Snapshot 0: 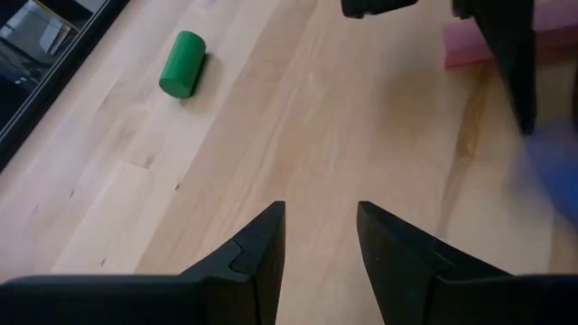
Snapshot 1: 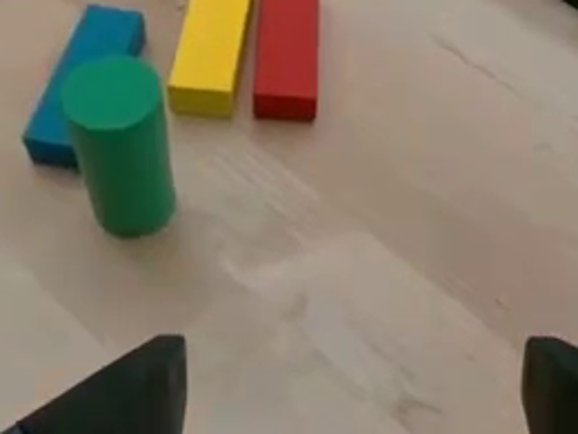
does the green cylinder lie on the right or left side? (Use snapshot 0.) left
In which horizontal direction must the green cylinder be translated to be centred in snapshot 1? right
